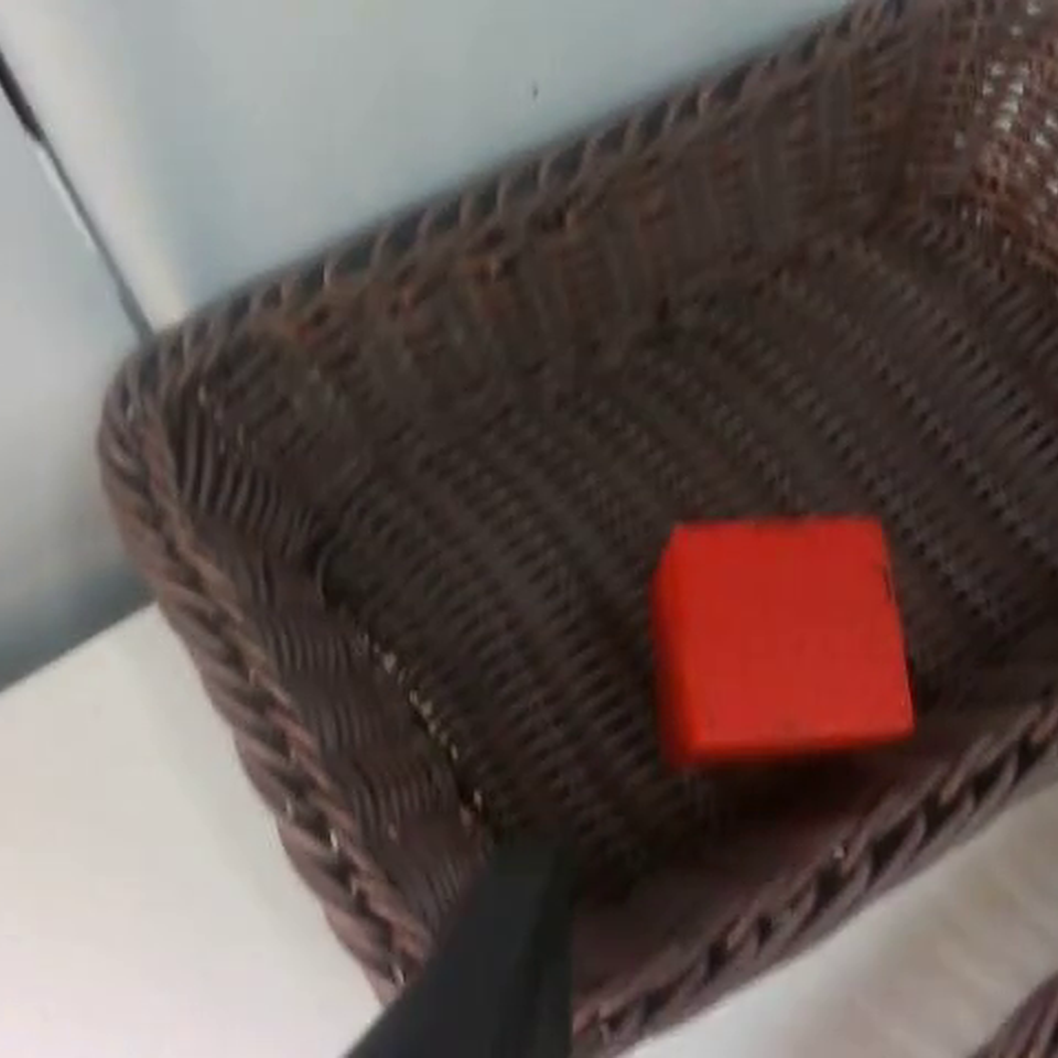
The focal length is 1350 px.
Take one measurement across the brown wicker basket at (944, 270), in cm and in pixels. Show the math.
Actual size ≈ 18.2 cm
Edges: (593, 135), (958, 839)
Size in pixels = √((958 − 593)² + (839 − 135)²) = 793 px
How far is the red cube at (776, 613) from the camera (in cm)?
29.4
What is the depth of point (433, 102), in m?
0.307
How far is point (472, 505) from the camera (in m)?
0.353
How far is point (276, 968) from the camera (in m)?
0.322
